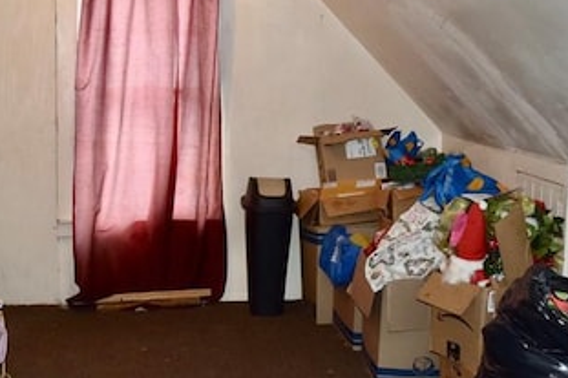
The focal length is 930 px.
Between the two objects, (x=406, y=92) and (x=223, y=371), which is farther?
(x=406, y=92)

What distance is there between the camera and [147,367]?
420 centimetres

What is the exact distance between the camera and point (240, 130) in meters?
5.33

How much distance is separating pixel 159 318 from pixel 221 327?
1.22 feet

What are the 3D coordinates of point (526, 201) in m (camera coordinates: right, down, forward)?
(0.97, 0.05, 3.69)

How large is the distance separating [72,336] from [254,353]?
3.15ft

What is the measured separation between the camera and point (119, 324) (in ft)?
16.0

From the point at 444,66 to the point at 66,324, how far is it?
240cm

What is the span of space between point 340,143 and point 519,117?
1.45m

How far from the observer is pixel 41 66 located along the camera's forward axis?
5.17 metres

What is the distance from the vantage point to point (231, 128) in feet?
17.4

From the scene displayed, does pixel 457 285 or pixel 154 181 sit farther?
pixel 154 181

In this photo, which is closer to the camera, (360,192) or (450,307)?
(450,307)

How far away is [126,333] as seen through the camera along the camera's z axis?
4.73 meters

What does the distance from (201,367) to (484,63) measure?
6.11 feet

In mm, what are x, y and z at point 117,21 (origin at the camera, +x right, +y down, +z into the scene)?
(-905, -915, 5037)

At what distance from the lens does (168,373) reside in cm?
413

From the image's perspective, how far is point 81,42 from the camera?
16.4ft

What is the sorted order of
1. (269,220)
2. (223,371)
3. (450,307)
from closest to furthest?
1. (450,307)
2. (223,371)
3. (269,220)

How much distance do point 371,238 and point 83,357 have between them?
150 centimetres

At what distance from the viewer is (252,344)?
4.58m

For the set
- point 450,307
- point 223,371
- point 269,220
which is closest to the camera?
point 450,307

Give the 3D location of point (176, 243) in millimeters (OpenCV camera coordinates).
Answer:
(-608, 309, 5222)
